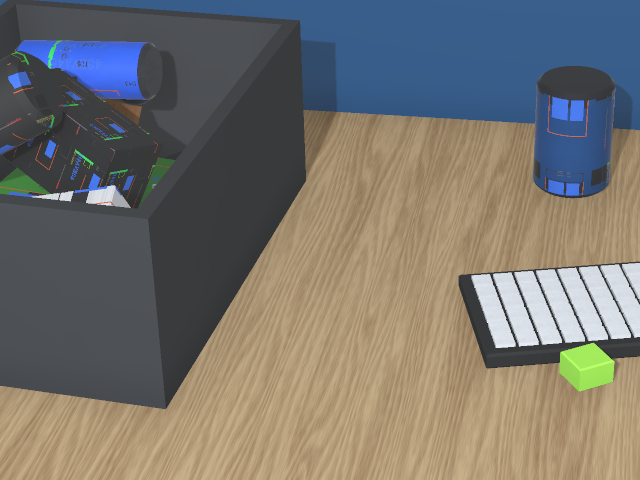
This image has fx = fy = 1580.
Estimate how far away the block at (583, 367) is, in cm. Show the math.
True span ≈ 4.3 cm
Edges: (561, 374), (612, 360)
Apparent span = sqrt((612 - 561)^2 + (374 - 360)^2) = 53 px
Depth = focal length * true span / apparent span = 1580 * 4.3 / 53 = 128.2 cm
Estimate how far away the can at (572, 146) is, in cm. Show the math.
True span ≈ 12.6 cm
Edges: (571, 197), (576, 66)
Apparent span = sqrt((576 - 571)^2 + (197 - 66)^2) = 131 px
Depth = focal length * true span / apparent span = 1580 * 12.6 / 131 = 152.0 cm
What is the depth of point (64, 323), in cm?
122.4
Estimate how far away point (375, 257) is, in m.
1.436
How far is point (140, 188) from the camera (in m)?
1.381
